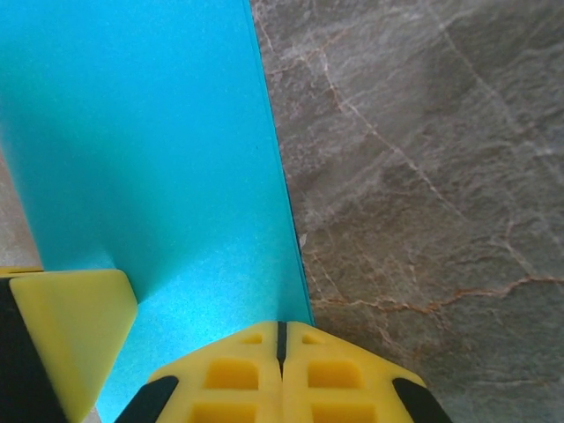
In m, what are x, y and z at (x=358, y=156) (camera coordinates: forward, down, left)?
(0.069, -0.010, -0.015)

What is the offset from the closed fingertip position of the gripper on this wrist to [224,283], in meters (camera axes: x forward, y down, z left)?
(0.001, -0.015, 0.017)

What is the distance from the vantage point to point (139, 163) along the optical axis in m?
0.09

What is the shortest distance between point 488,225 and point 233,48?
0.06 m

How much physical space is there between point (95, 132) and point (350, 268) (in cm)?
7.9

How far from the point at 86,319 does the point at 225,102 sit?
63mm

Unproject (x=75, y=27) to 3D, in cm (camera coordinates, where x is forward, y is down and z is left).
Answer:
(8.9, -4.7, 5.5)

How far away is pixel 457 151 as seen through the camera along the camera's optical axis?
2.37 inches

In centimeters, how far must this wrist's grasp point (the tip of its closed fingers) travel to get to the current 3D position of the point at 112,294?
5.1

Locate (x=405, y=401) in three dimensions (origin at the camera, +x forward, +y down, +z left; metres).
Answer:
(0.055, 0.031, -0.020)

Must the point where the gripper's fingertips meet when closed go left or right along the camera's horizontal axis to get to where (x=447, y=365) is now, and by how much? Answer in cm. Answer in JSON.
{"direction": "right", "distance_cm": 3.5}

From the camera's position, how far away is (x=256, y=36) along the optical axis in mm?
71

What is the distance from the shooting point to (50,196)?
0.12 metres

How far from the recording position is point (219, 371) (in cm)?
7.0

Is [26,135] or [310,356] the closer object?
[310,356]

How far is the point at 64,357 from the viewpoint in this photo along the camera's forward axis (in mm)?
75

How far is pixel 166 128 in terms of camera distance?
0.282 ft

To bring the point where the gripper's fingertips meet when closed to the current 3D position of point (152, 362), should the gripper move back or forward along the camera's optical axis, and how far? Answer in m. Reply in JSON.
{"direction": "forward", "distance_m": 0.024}

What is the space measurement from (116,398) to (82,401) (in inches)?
2.58

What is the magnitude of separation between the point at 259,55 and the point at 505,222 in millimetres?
57

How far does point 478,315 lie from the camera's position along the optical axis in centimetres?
6.8

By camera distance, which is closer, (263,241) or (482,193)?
(482,193)

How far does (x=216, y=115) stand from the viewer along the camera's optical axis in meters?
0.08

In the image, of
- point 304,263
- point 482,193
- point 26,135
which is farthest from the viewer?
point 26,135

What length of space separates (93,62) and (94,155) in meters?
0.03

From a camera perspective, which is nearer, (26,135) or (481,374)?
(481,374)

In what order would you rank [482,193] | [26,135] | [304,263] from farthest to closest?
[26,135]
[304,263]
[482,193]
